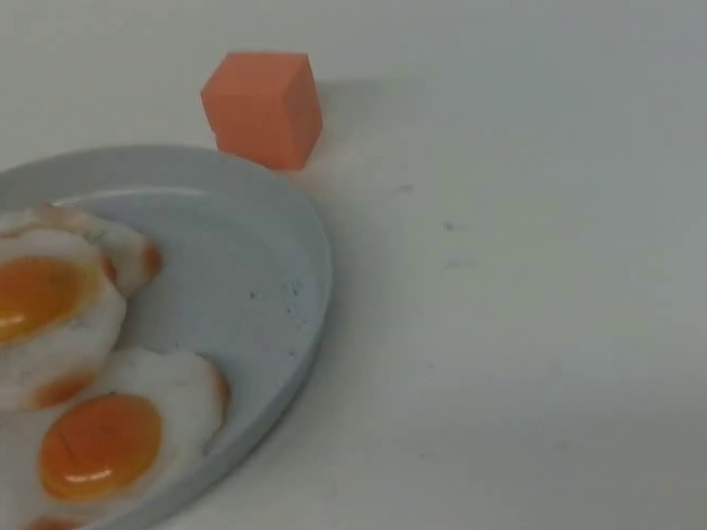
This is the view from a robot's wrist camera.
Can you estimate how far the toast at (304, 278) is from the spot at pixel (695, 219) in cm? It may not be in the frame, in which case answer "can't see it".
can't see it
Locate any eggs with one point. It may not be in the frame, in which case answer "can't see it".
(22, 300)
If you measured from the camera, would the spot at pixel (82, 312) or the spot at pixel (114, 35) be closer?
the spot at pixel (82, 312)
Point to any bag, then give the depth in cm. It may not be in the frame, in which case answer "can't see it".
can't see it
